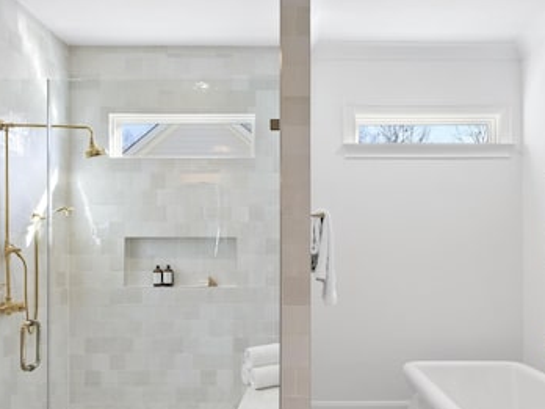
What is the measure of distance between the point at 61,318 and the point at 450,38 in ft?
9.92

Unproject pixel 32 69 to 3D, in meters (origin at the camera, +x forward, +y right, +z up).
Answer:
(3.58, -1.45, 0.80)

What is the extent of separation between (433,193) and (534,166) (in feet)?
2.22

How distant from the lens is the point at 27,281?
2315mm

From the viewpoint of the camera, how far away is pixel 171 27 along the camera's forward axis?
3.76 metres

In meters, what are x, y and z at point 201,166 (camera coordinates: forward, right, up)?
(2.29, -0.28, 0.15)

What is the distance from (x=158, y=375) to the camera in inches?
88.6

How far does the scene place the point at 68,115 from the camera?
236 cm

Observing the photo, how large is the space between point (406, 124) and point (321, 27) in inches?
36.0

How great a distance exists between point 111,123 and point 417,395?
2.21 m

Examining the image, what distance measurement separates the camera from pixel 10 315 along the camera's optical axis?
2323 mm

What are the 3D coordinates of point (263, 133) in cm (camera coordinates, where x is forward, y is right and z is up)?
(230, -3, 28)

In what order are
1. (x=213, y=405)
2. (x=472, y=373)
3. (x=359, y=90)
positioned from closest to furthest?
(x=213, y=405) < (x=472, y=373) < (x=359, y=90)

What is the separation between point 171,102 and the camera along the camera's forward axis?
2.35 metres

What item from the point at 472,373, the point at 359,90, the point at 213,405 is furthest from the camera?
the point at 359,90

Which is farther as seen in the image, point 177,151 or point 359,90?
point 359,90

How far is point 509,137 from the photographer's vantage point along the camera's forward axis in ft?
12.8

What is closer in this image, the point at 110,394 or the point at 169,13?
the point at 110,394

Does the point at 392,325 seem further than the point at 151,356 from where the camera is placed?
Yes

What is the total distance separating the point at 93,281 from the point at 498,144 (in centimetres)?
285

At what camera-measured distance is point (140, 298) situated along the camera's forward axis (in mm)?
2286

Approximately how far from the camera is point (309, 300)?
219 cm

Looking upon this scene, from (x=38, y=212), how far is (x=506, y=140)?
308 cm
